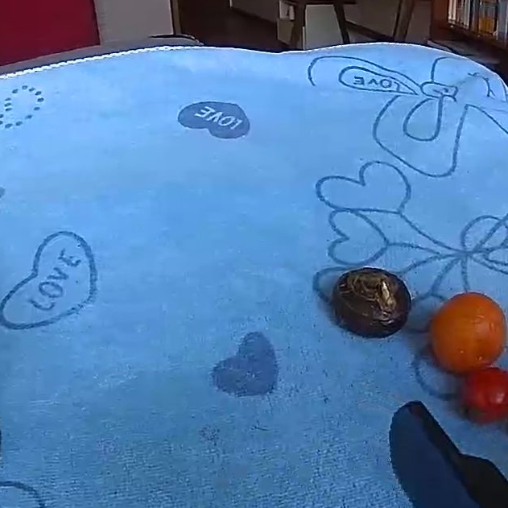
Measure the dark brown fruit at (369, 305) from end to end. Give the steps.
Actual size ≈ 3.4 cm
Opposite edges: (362, 335), (379, 269)
Size in pixels = √((379 − 362)² + (335 − 269)²) = 68 px
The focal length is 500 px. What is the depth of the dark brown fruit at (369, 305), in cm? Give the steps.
Distance from the camera = focal length × actual size ÷ size in pixels = 500 × 3.4 ÷ 68 = 25.0 cm
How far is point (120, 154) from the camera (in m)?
0.395
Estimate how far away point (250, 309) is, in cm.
25.7
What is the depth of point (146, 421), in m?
0.209
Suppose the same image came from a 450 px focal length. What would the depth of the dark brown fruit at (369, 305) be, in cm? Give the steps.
Distance from the camera = focal length × actual size ÷ size in pixels = 450 × 3.4 ÷ 68 = 22.5 cm
